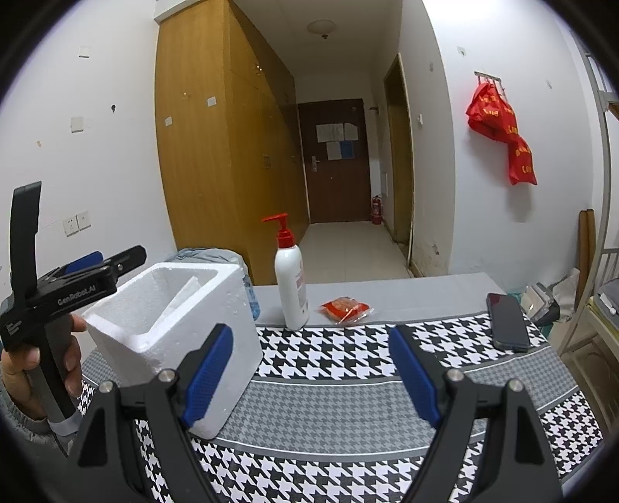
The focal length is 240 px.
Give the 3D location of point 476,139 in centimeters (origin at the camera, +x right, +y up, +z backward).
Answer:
(90.4, 67.3, -92.1)

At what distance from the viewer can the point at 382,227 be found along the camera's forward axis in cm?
342.6

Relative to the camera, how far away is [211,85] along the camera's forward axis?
1.071 meters

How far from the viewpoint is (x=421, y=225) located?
1763 mm

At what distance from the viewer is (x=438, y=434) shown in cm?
4.9

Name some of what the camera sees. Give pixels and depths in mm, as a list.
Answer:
- red-pump lotion bottle [291,286]: 375 mm
- houndstooth cloth [349,360]: 330 mm
- dark phone [506,320]: 309 mm
- red snack packet [344,308]: 414 mm

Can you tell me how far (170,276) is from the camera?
0.322 meters

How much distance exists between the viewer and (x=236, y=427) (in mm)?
233

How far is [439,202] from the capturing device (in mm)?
1327

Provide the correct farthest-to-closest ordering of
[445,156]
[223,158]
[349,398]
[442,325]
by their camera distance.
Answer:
[223,158] > [445,156] > [442,325] > [349,398]

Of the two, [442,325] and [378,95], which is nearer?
[442,325]

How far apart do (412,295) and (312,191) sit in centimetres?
354.4

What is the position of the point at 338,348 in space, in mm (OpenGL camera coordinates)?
(46, -135, -357)

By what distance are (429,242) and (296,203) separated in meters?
1.918

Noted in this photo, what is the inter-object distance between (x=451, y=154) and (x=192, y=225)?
168.8 centimetres

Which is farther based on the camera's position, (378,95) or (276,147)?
(378,95)

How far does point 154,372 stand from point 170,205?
1.623m

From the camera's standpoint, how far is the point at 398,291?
0.483 metres
